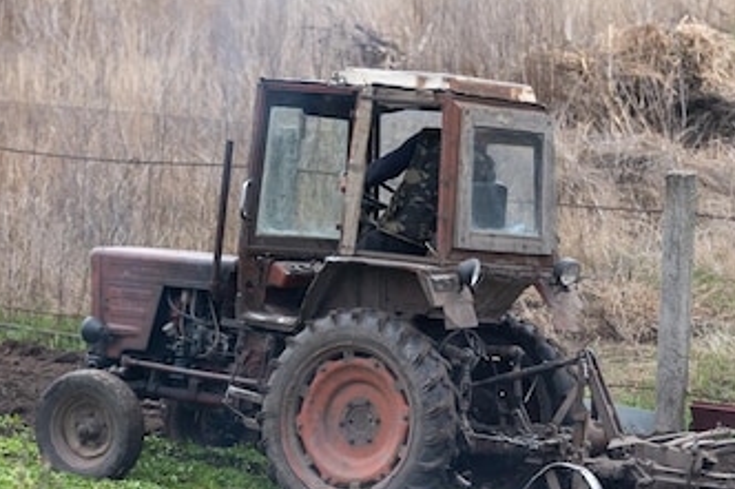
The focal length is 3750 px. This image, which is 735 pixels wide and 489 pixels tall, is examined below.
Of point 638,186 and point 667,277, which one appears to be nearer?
point 667,277

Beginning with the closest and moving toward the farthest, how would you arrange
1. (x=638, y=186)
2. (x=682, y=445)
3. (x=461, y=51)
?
1. (x=682, y=445)
2. (x=638, y=186)
3. (x=461, y=51)

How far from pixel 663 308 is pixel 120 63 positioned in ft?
41.2

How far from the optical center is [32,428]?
19.6 metres

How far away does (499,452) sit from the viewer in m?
16.4

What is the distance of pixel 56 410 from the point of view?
18283mm

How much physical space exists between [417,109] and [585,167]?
10.9 meters

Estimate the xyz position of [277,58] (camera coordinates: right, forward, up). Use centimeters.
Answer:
(-76, 3195, 158)

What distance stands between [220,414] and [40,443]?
1.42m

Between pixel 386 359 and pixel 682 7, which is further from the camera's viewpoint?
pixel 682 7

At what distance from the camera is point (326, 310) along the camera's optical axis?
17176 mm

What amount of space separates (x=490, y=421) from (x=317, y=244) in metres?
1.15

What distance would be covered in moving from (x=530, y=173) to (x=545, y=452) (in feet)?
5.27

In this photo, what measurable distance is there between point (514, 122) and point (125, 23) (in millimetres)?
17595

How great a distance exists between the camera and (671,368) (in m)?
19.4

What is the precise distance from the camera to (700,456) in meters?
15.6

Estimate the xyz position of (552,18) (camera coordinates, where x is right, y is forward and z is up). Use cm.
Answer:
(164, 3330, 201)

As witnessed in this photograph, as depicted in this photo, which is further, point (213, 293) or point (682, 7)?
point (682, 7)

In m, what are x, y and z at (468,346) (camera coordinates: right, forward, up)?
(0.46, 17.06, -0.46)

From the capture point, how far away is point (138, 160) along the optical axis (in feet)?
83.5

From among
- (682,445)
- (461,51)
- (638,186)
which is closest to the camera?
(682,445)

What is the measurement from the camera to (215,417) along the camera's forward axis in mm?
19418

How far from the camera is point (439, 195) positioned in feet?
54.2
